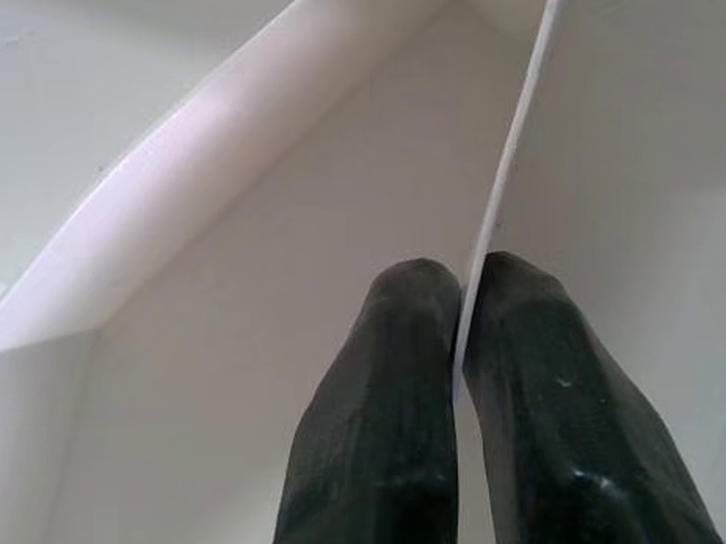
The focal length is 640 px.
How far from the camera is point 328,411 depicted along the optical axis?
6.7 cm

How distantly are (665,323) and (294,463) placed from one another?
90mm

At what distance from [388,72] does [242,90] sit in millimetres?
29

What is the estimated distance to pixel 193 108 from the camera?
121 millimetres

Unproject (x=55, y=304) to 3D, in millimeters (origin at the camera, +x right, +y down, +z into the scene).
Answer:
(-66, 7, 141)

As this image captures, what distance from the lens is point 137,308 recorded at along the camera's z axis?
156 millimetres

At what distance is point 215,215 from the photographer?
147 millimetres

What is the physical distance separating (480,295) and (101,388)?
111 millimetres

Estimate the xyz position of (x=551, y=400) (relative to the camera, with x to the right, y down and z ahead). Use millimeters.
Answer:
(19, 13, 63)

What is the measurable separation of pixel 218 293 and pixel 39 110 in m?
0.064

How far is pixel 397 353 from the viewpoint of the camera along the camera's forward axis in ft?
0.226

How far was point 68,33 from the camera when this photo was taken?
0.501ft

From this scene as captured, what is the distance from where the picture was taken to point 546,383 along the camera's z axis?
6.5 centimetres

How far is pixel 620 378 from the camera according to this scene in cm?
6.6

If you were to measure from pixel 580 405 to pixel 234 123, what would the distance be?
0.296 feet

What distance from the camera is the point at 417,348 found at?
0.070 meters

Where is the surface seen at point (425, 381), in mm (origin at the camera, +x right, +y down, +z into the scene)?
(7, 11, 66)
